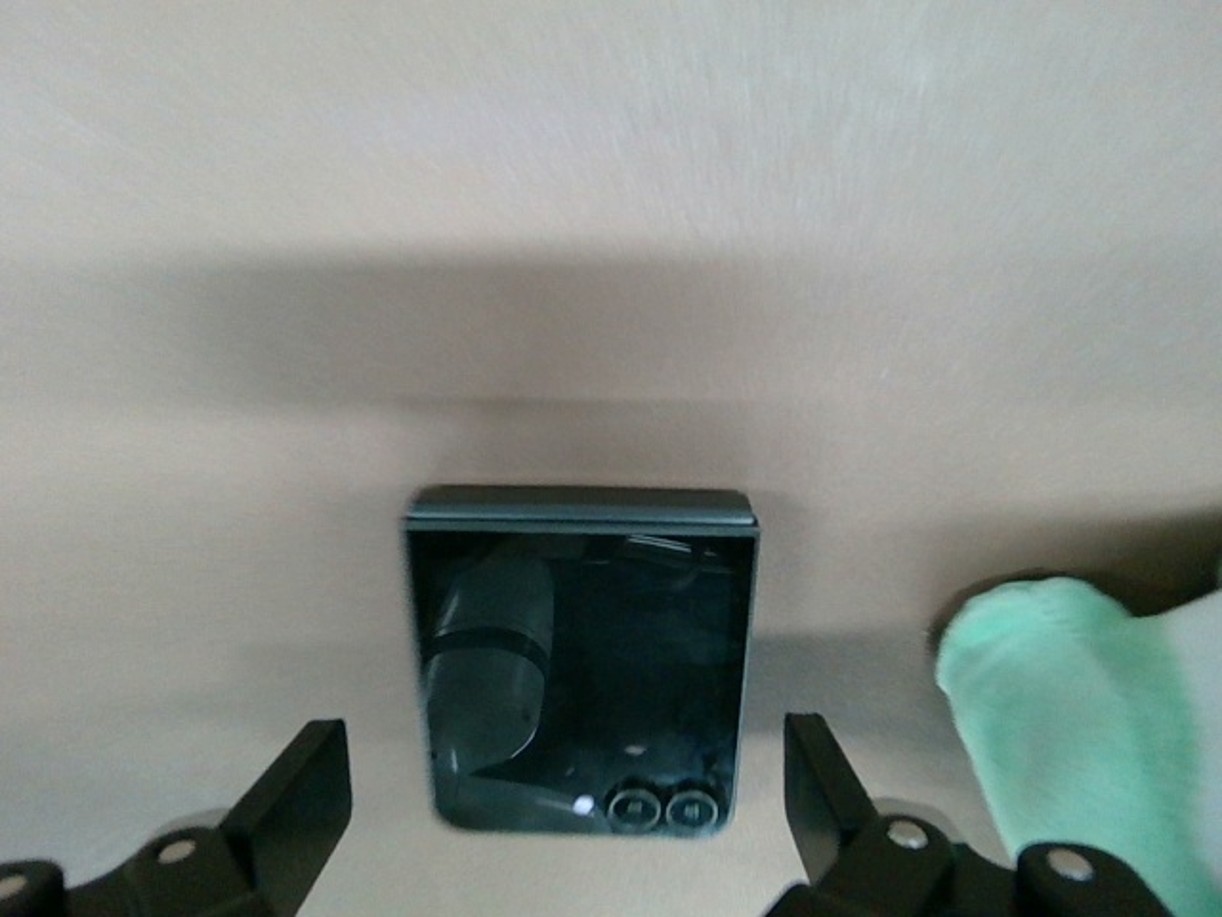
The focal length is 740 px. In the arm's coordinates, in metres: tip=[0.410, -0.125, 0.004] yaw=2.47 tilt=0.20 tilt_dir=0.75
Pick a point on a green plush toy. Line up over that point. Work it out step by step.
Green plush toy: at (1083, 702)
Spot straight below the gripper: (566, 730)
Gap right in the picture ≈ 0.094 m
Gap up in the picture ≈ 0.026 m
Picture right, in the arm's axes = (cos(yaw), sin(yaw)) = (cos(2.47), sin(2.47)) = (-0.783, 0.622)
Picture up, in the arm's axes = (-sin(yaw), cos(yaw)) = (-0.622, -0.783)
Move = gap right * picture right + gap up * picture up = 0.094 * (-0.783, 0.622) + 0.026 * (-0.622, -0.783) = (-0.090, 0.038) m
New position = tip + move = (0.410, -0.125) + (-0.090, 0.038) = (0.320, -0.087) m
Distance to move = sqrt((-0.090)^2 + 0.038^2) = 0.098 m
Lined up to begin with (within 0.02 m)? 0.098 >= 0.02, so no
